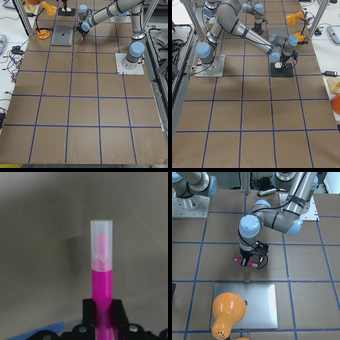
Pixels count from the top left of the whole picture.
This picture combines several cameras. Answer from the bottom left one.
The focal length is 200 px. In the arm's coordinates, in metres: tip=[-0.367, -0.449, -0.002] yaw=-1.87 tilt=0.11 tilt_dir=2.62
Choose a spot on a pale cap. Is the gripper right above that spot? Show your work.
Pale cap: at (101, 239)
Spot straight below the gripper: (101, 311)
Gap right in the image ~ -0.001 m
Gap up in the image ~ 0.060 m
Image right, in the arm's axes = (cos(yaw), sin(yaw)) = (cos(-1.87), sin(-1.87)) = (-0.295, -0.956)
Image up, in the arm's axes = (-sin(yaw), cos(yaw)) = (0.956, -0.295)
Move = gap right * image right + gap up * image up = -0.001 * (-0.295, -0.956) + 0.060 * (0.956, -0.295) = (0.058, -0.017) m
Goal = tip + move = (-0.367, -0.449) + (0.058, -0.017) = (-0.309, -0.466) m
Length of the move = sqrt(0.058**2 + (-0.017)**2) = 0.060 m
Lined up (within 0.02 m)? 0.060 >= 0.02, so no
